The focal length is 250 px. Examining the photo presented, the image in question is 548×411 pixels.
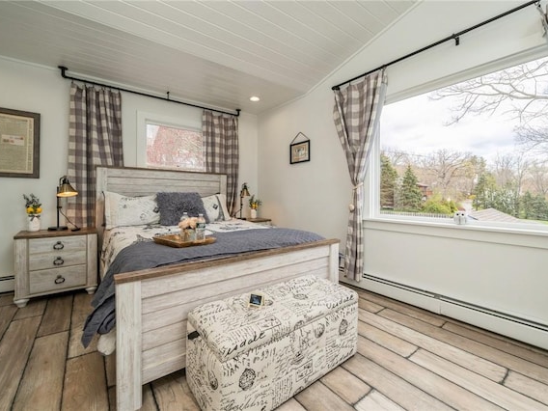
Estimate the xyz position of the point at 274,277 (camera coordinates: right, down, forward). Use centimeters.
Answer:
(1, 52, 182)

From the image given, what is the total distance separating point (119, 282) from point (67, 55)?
2.65 meters

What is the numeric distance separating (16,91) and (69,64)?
23.1 inches

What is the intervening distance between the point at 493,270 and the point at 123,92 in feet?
13.9

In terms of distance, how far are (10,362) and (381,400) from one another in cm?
218

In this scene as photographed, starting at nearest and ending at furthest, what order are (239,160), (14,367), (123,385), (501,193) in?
1. (123,385)
2. (14,367)
3. (501,193)
4. (239,160)

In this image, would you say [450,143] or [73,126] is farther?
[73,126]

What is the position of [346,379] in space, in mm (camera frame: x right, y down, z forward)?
(416, 988, 1418)

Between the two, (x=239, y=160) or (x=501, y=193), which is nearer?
(x=501, y=193)

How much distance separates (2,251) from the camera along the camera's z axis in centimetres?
263

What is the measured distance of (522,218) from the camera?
1.84m

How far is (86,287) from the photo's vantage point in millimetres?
2631

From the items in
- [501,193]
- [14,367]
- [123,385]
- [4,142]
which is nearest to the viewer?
[123,385]

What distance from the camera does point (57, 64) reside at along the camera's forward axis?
8.92 feet

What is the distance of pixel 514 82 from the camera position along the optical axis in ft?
6.10

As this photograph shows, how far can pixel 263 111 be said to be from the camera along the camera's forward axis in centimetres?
418

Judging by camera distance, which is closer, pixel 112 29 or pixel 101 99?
pixel 112 29

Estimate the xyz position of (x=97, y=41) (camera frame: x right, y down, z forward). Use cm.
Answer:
(-159, -148, 232)

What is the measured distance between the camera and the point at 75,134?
2845 millimetres

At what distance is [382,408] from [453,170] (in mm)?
1960

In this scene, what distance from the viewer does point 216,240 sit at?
1.86 m

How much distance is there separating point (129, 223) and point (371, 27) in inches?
125

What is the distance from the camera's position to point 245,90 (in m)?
3.34
